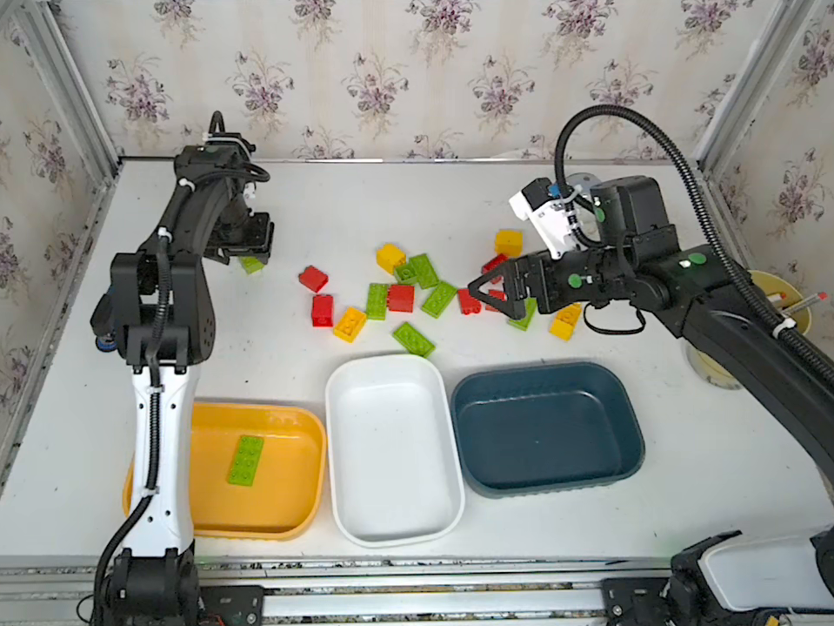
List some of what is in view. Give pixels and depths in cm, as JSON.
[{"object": "long green lego brick", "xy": [248, 449], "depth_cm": 86.7}, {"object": "dark teal plastic tray", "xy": [535, 427], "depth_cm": 91.6}, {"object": "white plastic tray", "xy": [396, 472], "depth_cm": 85.6}]
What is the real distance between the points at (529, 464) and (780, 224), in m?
0.620
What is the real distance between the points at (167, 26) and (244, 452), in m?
0.717
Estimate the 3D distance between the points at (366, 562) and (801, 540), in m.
0.499
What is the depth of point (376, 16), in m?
1.090
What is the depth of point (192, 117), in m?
1.210
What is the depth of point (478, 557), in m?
0.806
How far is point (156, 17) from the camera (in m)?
1.083
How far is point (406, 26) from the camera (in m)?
1.102
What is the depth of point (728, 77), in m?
1.158
